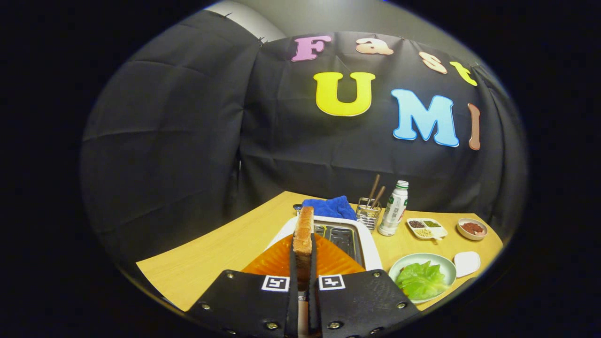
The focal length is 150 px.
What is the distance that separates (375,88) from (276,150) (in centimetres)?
63.5

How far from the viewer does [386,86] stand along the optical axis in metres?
0.55

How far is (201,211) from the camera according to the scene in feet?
2.30

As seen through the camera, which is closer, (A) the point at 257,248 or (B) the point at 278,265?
(B) the point at 278,265

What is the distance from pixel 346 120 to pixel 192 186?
85.1 cm

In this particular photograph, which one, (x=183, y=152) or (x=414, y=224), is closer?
(x=414, y=224)

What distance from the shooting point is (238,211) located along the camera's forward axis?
0.97 metres

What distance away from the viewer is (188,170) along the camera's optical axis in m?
0.61

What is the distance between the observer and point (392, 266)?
24.2 centimetres

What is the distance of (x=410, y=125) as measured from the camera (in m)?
0.54

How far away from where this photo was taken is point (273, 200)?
67.2 cm

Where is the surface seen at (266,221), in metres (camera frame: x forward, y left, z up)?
(0.475, 0.124, -0.173)

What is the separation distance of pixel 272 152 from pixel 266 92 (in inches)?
16.85

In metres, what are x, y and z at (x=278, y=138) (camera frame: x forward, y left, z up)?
(0.784, 0.140, 0.224)

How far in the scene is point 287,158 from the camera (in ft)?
2.56

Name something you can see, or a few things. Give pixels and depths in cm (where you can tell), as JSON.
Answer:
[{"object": "green cap", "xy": [403, 184], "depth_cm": 37.5}, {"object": "round pale green plate", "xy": [446, 262]}, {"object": "light wooden table", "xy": [211, 258], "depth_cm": 25.4}, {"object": "orange ribbed plate", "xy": [276, 261], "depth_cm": 8.9}, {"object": "blue cloth", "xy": [331, 206], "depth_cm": 49.5}, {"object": "white two-slot toaster", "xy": [370, 248], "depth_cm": 14.5}]

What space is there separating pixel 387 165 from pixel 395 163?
0.04 meters

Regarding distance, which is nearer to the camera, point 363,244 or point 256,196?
point 363,244
